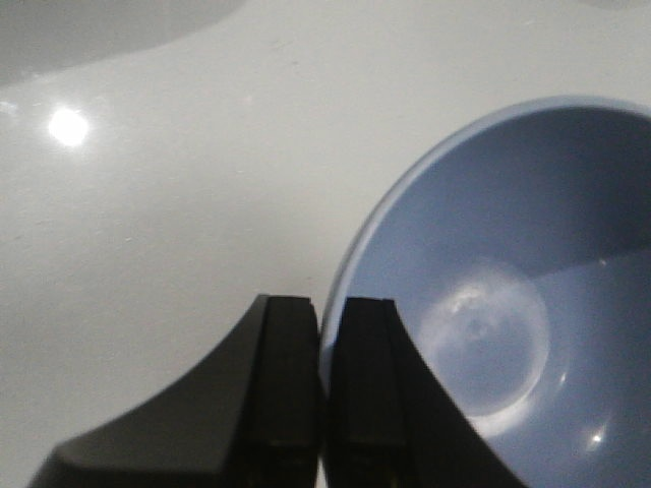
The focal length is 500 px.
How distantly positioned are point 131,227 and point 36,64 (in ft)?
0.395

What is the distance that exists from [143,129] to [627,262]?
26.9 cm

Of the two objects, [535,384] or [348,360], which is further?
[535,384]

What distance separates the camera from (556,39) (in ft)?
1.276

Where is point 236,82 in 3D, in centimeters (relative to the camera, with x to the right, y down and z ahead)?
(-6.0, -9.2, 33.3)

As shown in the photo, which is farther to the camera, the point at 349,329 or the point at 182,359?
the point at 182,359

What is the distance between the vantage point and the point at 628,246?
0.157m

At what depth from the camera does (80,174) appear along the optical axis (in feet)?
0.982

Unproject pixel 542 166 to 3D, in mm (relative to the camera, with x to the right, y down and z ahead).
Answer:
(62, -16, 143)

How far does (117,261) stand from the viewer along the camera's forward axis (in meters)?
0.290

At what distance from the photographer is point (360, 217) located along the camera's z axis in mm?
326

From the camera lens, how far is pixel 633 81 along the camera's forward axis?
1.286ft

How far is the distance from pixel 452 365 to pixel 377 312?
0.214 ft

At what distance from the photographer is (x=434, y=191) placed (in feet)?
0.459

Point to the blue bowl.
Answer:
(488,285)

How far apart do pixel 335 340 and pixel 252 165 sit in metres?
0.232

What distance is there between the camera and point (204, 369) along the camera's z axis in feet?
0.276

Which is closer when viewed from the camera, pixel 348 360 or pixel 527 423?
pixel 348 360
